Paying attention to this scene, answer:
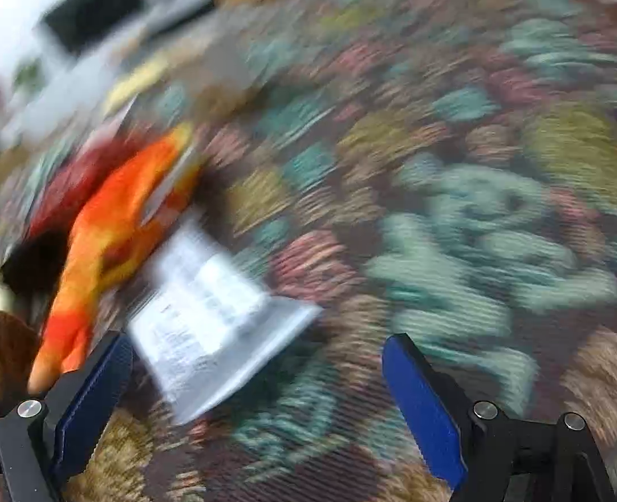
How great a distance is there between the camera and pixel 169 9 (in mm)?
2217

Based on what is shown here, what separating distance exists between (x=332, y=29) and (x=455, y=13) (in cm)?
17.4

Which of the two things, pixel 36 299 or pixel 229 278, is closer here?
pixel 229 278

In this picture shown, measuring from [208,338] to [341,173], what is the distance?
0.479 ft

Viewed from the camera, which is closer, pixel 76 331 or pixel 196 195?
pixel 76 331

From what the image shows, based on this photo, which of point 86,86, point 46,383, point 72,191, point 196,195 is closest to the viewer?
point 46,383

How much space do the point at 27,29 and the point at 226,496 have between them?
337.4 cm

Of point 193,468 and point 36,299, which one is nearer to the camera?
point 193,468

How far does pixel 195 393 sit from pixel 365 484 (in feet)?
0.296

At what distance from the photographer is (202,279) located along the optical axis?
0.188 m

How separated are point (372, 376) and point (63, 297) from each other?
0.177 meters

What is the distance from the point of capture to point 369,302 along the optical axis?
0.604 feet

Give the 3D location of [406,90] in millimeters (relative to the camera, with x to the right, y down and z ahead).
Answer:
(92, -141, 285)

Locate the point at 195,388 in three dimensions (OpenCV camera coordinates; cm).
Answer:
(-5.2, 6.6, 15.3)

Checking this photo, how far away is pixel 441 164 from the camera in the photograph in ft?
0.729

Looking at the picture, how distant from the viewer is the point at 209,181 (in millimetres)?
290

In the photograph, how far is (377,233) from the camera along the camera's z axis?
208mm

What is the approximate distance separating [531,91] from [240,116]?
28.2 cm

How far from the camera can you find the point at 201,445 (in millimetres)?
160

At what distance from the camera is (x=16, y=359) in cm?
16.9

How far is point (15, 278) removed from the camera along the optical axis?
0.223m

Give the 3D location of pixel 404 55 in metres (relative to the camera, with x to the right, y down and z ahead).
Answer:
(0.108, -0.202, 0.322)

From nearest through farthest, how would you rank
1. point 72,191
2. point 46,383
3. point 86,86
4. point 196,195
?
1. point 46,383
2. point 72,191
3. point 196,195
4. point 86,86
